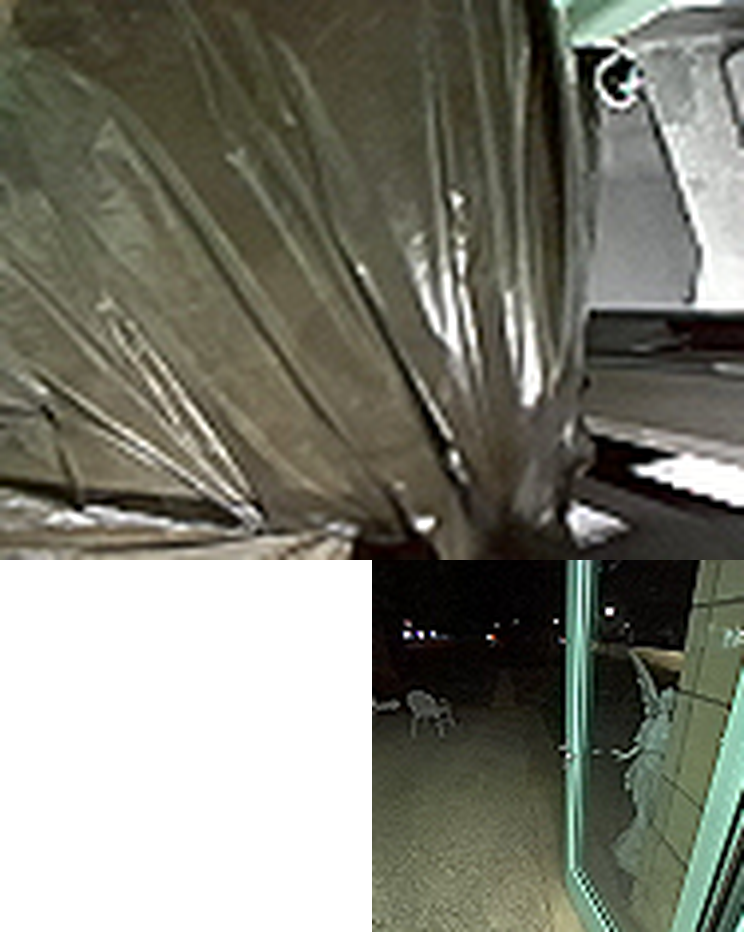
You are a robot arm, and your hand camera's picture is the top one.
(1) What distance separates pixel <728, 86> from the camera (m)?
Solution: 1.098 m
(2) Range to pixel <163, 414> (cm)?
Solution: 15.0 cm
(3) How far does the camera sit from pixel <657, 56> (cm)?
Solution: 107.4 cm
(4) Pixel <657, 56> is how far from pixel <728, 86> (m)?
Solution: 0.157 m
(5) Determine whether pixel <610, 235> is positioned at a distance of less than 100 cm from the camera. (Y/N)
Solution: Y
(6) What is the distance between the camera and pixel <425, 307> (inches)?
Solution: 5.3 in
